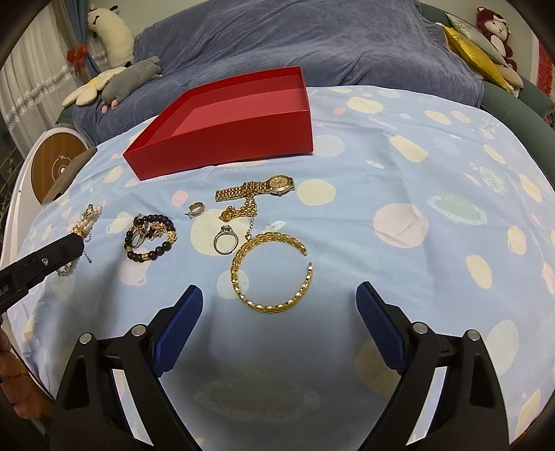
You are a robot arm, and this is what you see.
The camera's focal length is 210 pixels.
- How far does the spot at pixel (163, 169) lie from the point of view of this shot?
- 0.239 m
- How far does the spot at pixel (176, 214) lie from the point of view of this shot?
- 0.197 m
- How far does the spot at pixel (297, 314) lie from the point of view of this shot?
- 0.126 m
